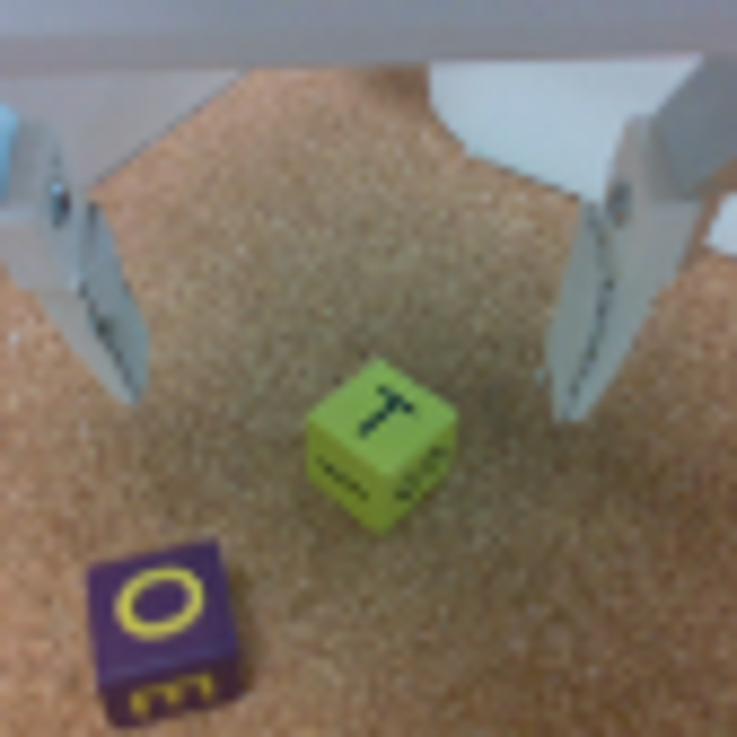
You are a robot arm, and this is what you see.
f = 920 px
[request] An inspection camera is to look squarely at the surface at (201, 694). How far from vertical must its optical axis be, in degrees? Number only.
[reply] 89
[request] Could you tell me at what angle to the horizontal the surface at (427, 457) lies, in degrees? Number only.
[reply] 87
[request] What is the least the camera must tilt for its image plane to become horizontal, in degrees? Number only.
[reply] 41
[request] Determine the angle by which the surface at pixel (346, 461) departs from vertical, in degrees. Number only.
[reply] 1
